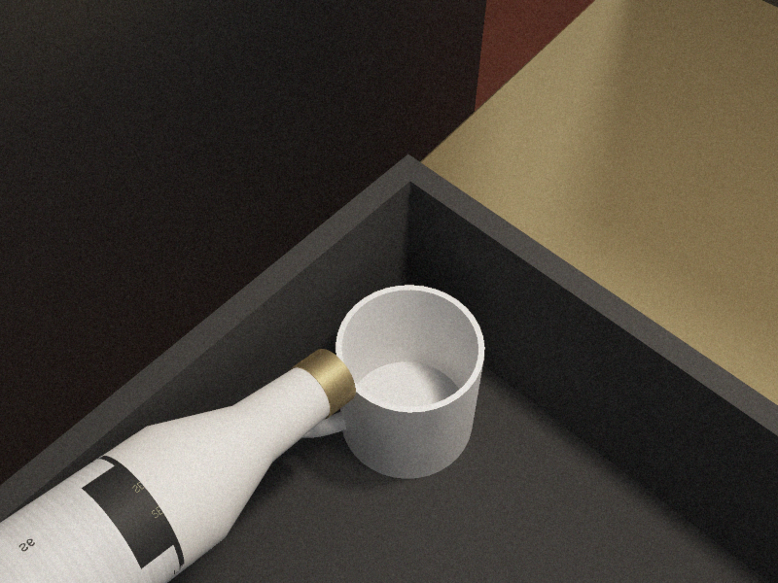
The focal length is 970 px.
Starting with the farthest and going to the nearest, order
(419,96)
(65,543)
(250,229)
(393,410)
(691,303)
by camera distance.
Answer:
(419,96) > (250,229) > (691,303) > (393,410) > (65,543)

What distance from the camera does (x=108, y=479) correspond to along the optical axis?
0.391m

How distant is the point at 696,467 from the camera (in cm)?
48.6

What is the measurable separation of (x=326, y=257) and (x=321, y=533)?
5.92 inches

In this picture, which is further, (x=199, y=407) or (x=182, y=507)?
(x=199, y=407)

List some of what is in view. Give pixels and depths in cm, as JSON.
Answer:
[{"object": "mug", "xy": [408, 369], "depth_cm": 57.3}]

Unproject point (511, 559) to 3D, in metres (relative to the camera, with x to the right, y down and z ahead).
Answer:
(0.064, 0.141, 0.512)

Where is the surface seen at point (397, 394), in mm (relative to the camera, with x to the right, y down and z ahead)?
(5, 59, 563)

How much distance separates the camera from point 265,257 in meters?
0.923

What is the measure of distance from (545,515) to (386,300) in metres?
0.145

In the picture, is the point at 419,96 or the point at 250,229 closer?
the point at 250,229

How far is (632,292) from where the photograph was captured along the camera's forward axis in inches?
24.16

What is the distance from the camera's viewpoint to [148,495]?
0.389 m

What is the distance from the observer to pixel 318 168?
913 millimetres

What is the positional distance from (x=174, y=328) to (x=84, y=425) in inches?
17.38

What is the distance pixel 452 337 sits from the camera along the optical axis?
1.753 feet

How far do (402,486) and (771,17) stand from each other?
493mm

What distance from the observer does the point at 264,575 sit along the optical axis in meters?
0.506
